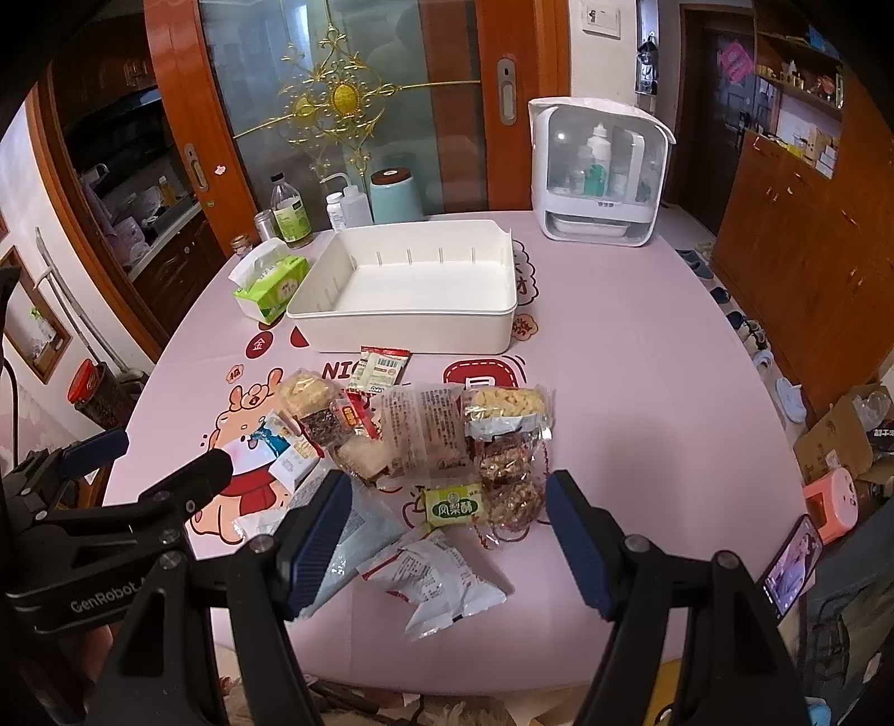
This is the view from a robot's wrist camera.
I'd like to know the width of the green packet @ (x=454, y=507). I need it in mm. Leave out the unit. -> 59
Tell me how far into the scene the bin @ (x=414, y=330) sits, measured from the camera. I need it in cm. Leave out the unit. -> 43.4
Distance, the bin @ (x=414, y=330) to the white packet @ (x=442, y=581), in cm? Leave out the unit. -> 30.0
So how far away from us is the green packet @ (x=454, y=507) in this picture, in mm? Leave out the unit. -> 327
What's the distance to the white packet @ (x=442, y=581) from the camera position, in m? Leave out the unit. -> 0.248
